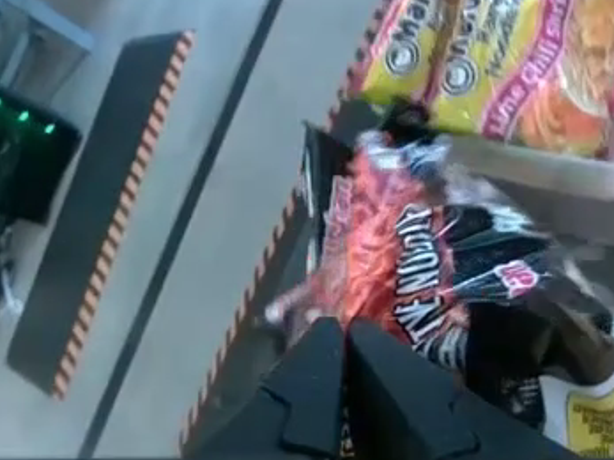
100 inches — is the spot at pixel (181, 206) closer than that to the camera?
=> yes
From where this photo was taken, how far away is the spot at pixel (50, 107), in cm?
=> It's 280 centimetres away.
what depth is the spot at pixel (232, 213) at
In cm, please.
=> Looks like 176 centimetres.
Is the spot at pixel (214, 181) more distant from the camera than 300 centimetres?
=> no
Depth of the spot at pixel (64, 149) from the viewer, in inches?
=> The camera is 94 inches from the spot at pixel (64, 149).
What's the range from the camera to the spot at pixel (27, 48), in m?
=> 2.67 metres or so.
